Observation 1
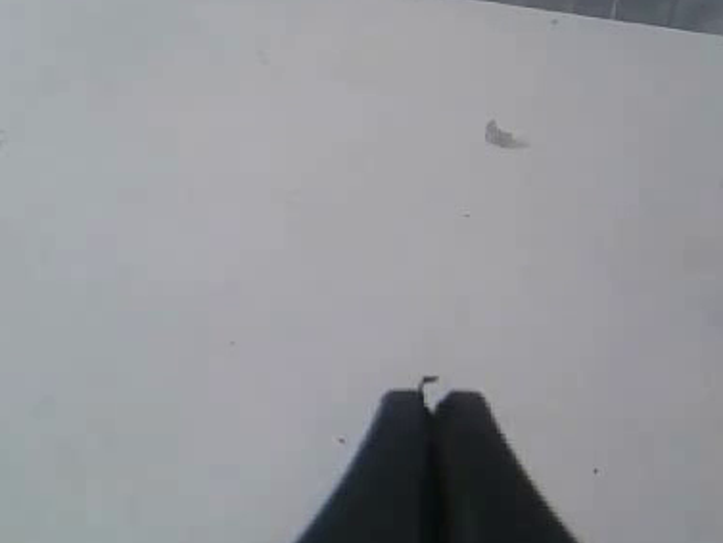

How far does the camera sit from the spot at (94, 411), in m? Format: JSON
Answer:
{"estimate_m": 0.335}
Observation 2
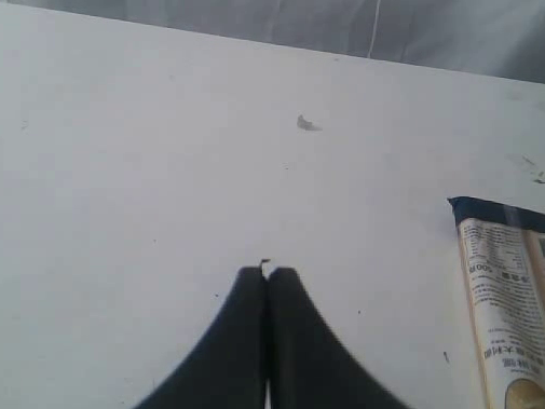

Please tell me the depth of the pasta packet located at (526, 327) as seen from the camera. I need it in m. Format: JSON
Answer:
{"estimate_m": 0.319}
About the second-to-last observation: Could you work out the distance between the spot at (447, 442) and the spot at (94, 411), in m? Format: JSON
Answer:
{"estimate_m": 0.256}
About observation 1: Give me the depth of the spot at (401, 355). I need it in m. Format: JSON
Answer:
{"estimate_m": 0.369}
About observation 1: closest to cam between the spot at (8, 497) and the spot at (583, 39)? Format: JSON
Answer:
{"estimate": "spot at (8, 497)"}
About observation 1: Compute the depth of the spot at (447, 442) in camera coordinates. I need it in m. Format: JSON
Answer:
{"estimate_m": 0.101}
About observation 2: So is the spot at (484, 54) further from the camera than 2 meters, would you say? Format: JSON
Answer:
{"estimate": false}
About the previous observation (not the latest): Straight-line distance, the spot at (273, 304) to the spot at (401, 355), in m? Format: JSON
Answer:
{"estimate_m": 0.058}
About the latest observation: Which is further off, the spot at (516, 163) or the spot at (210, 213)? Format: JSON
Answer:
{"estimate": "spot at (516, 163)"}
